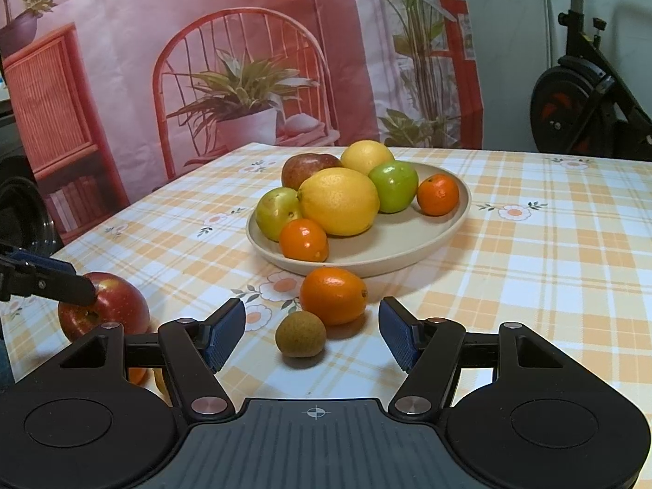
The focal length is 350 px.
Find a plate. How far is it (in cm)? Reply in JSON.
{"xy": [398, 241], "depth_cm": 27.1}
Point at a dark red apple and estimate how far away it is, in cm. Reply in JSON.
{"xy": [300, 167], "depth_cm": 31.4}
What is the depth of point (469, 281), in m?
0.214
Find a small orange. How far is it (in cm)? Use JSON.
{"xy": [303, 241], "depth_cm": 24.9}
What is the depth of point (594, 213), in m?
0.237
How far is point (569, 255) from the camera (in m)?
0.202
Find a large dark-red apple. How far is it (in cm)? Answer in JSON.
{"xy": [120, 303], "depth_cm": 20.3}
